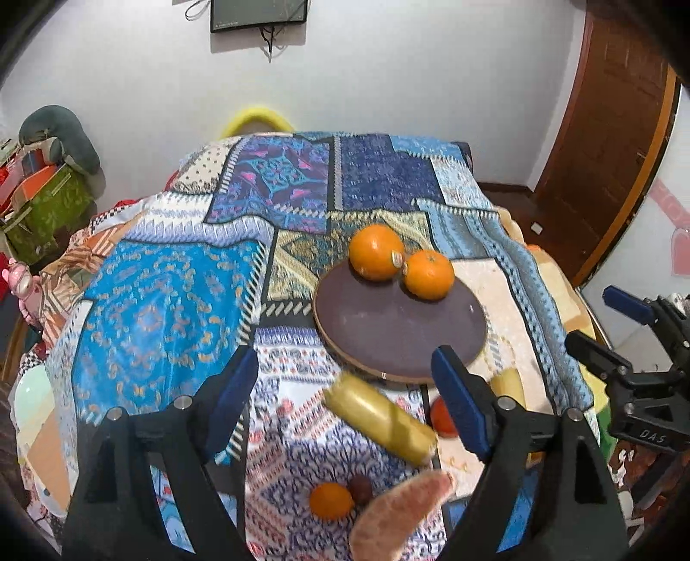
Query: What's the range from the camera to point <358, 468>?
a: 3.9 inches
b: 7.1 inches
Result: b
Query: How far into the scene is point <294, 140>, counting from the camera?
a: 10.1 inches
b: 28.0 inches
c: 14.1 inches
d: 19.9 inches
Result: d
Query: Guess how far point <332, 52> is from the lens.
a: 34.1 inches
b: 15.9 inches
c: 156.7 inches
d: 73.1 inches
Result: a
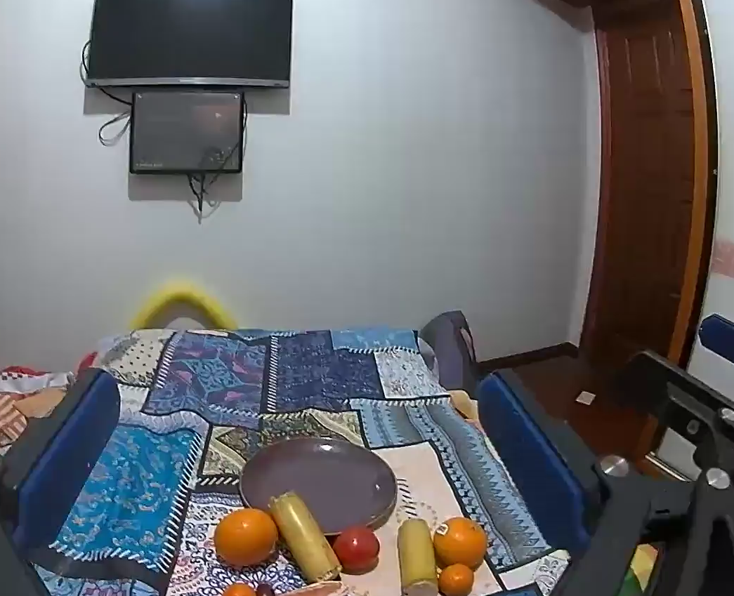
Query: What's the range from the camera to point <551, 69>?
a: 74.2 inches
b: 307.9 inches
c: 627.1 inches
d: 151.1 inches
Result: a
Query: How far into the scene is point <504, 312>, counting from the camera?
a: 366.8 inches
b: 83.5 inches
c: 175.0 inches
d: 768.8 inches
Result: b
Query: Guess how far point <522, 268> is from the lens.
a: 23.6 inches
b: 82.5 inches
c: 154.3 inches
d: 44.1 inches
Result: b
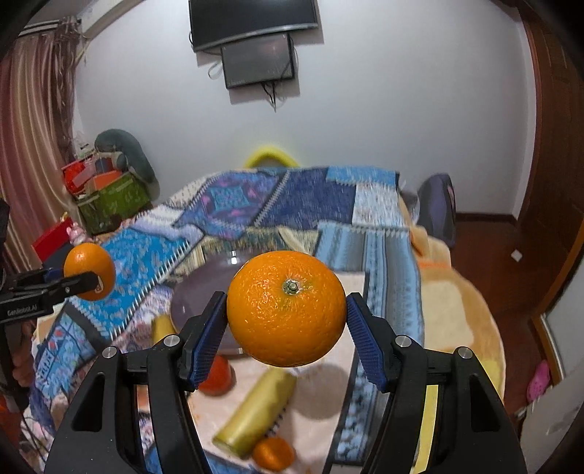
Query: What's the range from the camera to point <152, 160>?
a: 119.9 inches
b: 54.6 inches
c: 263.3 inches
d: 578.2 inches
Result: b
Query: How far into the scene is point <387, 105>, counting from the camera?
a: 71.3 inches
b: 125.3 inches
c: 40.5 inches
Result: c
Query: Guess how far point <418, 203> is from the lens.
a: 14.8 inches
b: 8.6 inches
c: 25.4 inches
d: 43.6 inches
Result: c
